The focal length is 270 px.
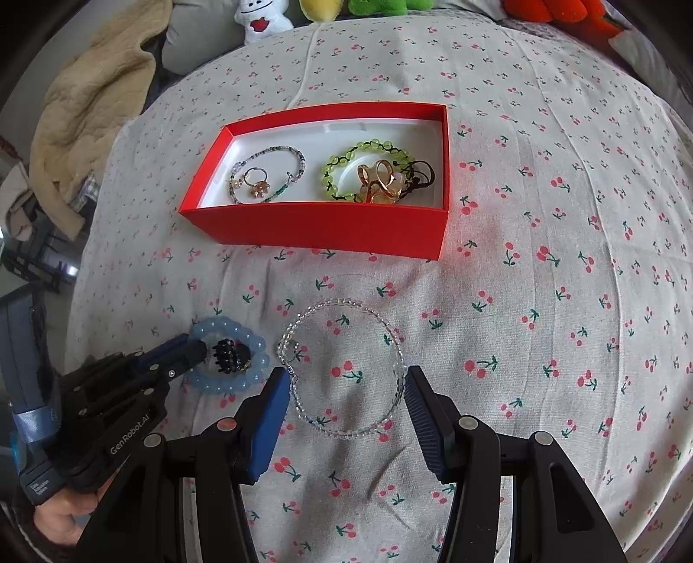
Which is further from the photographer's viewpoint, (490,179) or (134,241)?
(134,241)

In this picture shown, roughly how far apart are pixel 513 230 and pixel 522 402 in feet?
0.363

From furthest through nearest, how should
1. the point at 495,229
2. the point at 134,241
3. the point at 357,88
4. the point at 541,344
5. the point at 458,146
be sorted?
the point at 134,241 → the point at 357,88 → the point at 458,146 → the point at 495,229 → the point at 541,344

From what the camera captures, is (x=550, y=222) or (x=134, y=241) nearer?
(x=550, y=222)

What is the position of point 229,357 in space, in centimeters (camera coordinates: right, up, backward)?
(-7.9, -3.5, -16.4)

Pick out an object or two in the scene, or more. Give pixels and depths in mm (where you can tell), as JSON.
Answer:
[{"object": "cherry-print bed cover", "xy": [541, 303], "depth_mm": 132}, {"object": "clear bead bracelet", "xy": [341, 303]}, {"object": "red box", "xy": [320, 229], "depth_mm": 153}]

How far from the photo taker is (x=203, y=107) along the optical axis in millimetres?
284

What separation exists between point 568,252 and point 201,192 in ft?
0.888

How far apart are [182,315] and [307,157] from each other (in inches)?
6.27

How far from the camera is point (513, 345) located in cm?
13.1

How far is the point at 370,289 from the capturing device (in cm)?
16.4

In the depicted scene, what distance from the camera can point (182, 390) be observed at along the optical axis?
0.573 ft

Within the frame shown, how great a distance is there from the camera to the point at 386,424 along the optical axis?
139 millimetres

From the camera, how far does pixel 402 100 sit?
7.64 inches

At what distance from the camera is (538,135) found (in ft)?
0.526

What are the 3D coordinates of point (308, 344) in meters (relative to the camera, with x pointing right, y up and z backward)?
(-0.025, -0.025, -0.165)

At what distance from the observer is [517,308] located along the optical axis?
136 millimetres

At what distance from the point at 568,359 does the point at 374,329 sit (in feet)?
0.412
